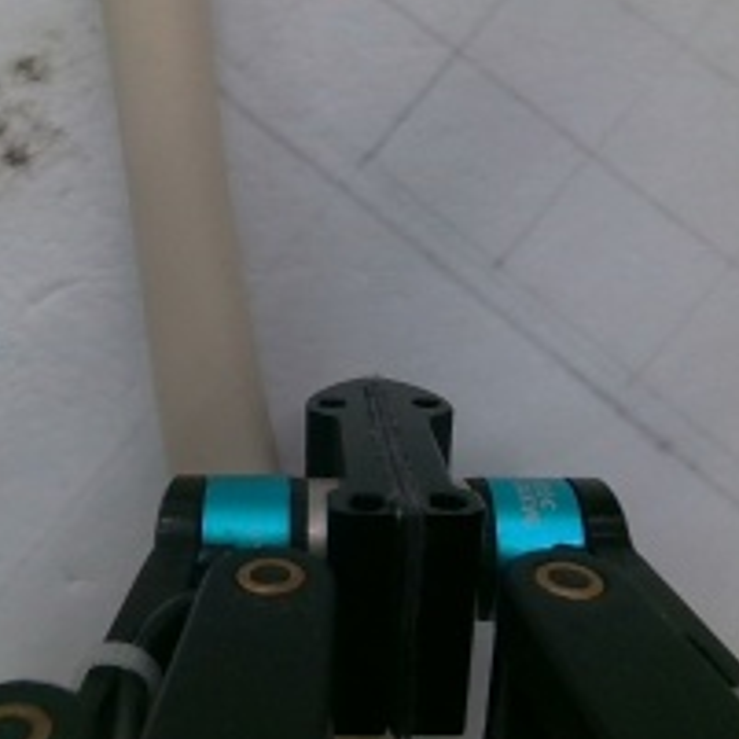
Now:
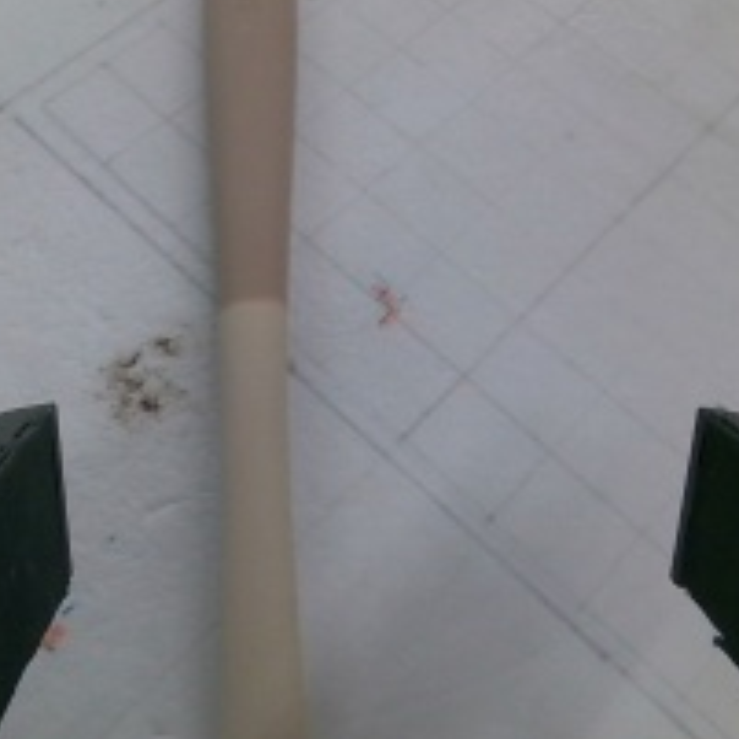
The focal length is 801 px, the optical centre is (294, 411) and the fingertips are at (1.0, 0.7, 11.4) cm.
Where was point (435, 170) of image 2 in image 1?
out of view
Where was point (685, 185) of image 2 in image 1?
out of view
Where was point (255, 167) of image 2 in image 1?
out of view
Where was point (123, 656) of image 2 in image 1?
[18, 489]
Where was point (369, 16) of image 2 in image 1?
out of view
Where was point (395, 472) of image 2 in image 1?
[357, 211]
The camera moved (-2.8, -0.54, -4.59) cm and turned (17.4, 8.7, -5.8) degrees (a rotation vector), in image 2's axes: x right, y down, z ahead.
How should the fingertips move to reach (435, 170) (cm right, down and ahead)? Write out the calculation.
Match in image 1: out of view, so can't triangulate
Depth: about 19.1 cm
Right of the camera = (x - centre x) * depth / focal length = (435 - 294) * 19.1 / 801 = 3.4 cm
Down from the camera = (y - centre y) * depth / focal length = (170 - 411) * 19.1 / 801 = -5.7 cm
From the fingertips = (right, down, depth) - fingertips = (3.4, -5.7, 19.1) - (1.0, 0.7, 11.4) = (2.4, -6.4, 7.7) cm
If I closed now, would that point be between the fingertips? no
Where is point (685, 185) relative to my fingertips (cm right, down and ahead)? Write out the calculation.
Match in image 1: out of view, so can't triangulate
Depth: about 19.3 cm
Right of the camera = (x - centre x) * depth / focal length = (685 - 294) * 19.3 / 801 = 9.4 cm
Down from the camera = (y - centre y) * depth / focal length = (185 - 411) * 19.3 / 801 = -5.4 cm
From the fingertips = (right, down, depth) - fingertips = (9.4, -5.4, 19.3) - (1.0, 0.7, 11.4) = (8.4, -6.1, 7.9) cm
If I closed now, would that point be between the fingertips? no
